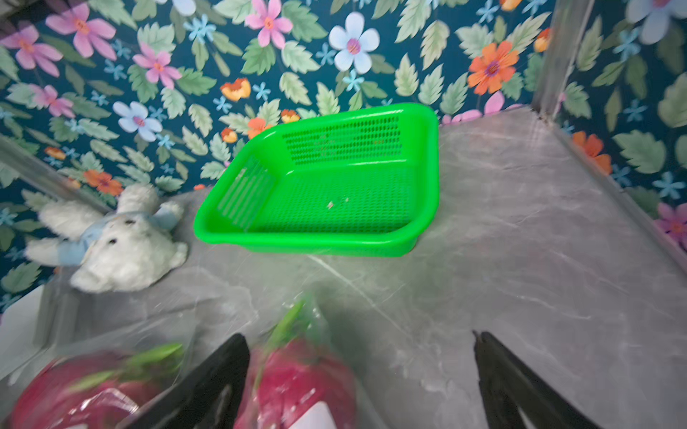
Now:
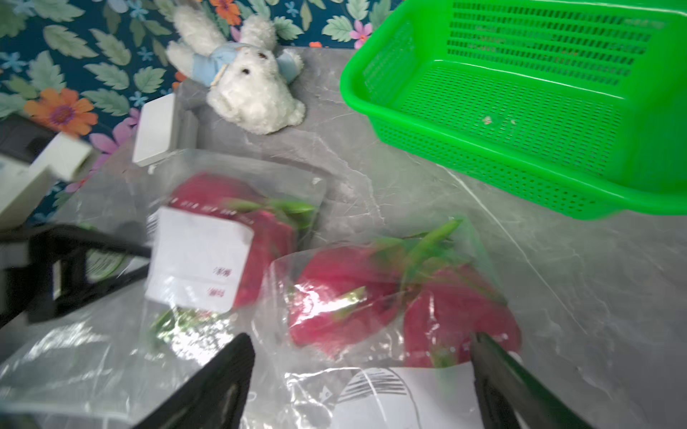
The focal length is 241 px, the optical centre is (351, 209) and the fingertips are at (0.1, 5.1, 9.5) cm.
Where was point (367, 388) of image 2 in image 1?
out of view
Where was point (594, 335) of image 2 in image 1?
[426, 345]
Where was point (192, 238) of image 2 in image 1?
out of view
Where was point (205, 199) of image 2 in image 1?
[45, 399]
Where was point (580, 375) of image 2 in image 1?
[423, 387]
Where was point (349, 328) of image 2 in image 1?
out of view
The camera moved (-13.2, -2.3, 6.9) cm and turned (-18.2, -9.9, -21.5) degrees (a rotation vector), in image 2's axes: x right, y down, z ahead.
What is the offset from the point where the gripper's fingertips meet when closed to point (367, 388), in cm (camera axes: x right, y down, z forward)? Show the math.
Same point in image 1: out of view, so can't triangulate
Estimated depth ≈ 19.1 cm
Right of the camera ≈ 1.2 cm
Down from the camera ≈ 13.2 cm
From the fingertips = (right, down, depth) - fingertips = (1.2, 13.2, 19.1) - (0.1, 5.1, 9.5) = (1.1, 8.1, 9.6) cm
Would closing now pinch that exact spot? no
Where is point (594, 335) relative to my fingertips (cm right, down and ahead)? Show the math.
Same point in image 1: (426, 345)
Lens distortion: small
Without the rotation = (426, 345) rotated by (18.2, 9.9, 21.5) degrees = (422, 285)
Disparity in x = 422 - 594 = -172 px
Pixels from centre = 422 - 351 = 71 px
Depth = (focal length · move right - pixels from centre · move ahead) / disparity = (241 · (-13.2) - 71 · 6.9) / (-172) = (-3181.2 - 489.9) / (-172) = -3671.1 / (-172) = 21.3 cm
Right of the camera ≈ 21.5 cm
Down from the camera ≈ 10.5 cm
From the fingertips = (right, down, depth) - fingertips = (21.5, 10.5, 21.3) - (0.1, 5.1, 9.5) = (21.4, 5.4, 11.8) cm
Would closing now pinch that exact spot? no
